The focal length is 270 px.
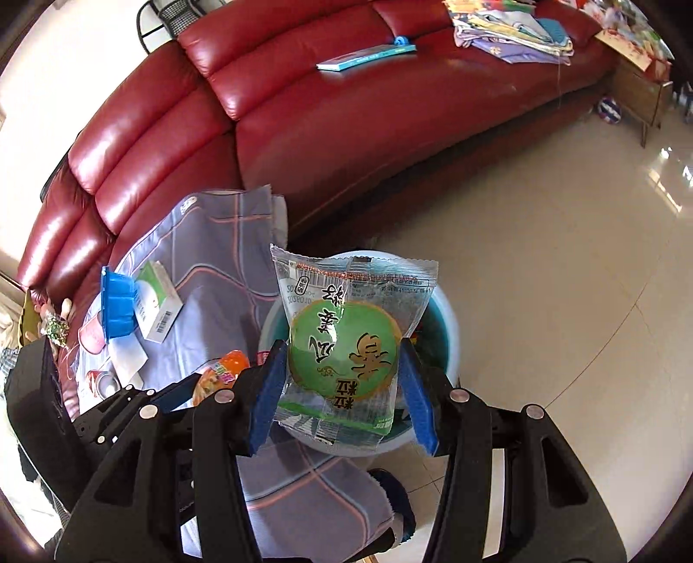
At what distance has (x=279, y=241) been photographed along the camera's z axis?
50.0 centimetres

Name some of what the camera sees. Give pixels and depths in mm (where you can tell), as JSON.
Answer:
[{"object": "clear green-labelled snack wrapper", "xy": [347, 342]}, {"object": "blue tray", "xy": [116, 305], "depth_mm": 300}, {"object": "red leather sofa", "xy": [303, 108], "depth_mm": 587}]

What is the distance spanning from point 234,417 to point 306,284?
0.065m

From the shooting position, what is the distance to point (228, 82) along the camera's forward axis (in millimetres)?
688

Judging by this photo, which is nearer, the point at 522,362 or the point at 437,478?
the point at 437,478

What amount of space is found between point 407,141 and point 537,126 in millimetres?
537

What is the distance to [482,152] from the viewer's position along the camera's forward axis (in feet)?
1.934

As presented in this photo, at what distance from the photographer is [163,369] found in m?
0.294

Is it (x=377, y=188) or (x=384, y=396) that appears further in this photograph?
(x=377, y=188)

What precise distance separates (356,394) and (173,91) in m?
1.122

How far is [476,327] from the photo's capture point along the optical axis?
62.8cm

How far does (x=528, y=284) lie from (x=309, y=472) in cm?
69.4

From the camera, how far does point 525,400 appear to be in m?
0.499

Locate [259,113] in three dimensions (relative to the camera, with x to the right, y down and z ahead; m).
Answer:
(-0.267, -0.537, 0.711)

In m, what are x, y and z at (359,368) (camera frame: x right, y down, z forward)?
(0.007, 0.038, 0.110)

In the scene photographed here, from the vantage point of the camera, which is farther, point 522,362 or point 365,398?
point 522,362

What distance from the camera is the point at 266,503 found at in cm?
18.5

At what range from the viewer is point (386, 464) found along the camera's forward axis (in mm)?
551
